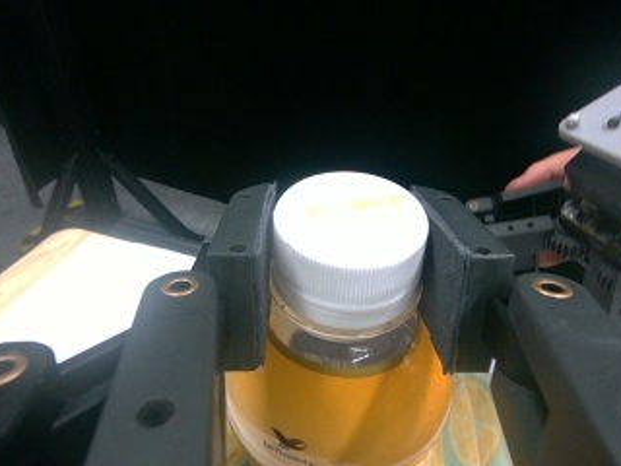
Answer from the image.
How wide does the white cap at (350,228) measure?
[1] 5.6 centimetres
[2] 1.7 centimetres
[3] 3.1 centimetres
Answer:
[3]
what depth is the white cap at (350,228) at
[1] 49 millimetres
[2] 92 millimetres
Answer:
[2]
